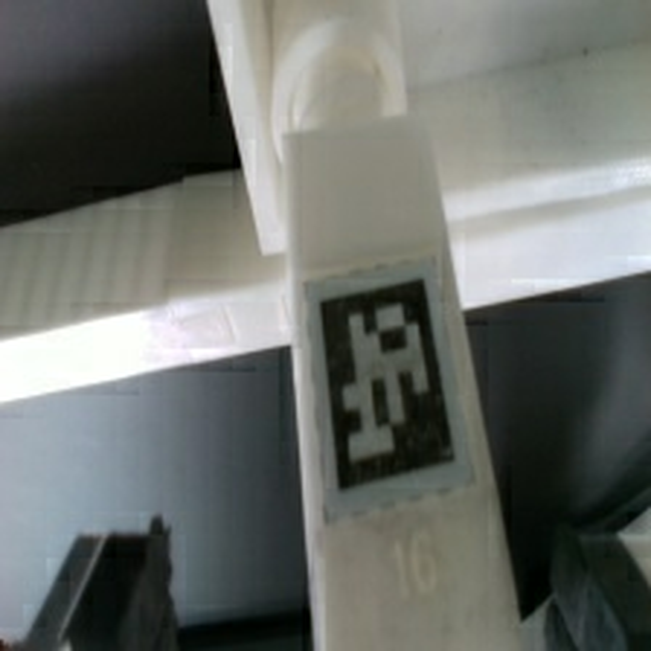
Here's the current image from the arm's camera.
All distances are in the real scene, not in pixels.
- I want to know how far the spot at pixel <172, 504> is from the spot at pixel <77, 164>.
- 165 millimetres.
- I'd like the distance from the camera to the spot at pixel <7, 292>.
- 158 millimetres.
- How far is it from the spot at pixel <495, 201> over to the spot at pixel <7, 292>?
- 161 millimetres.
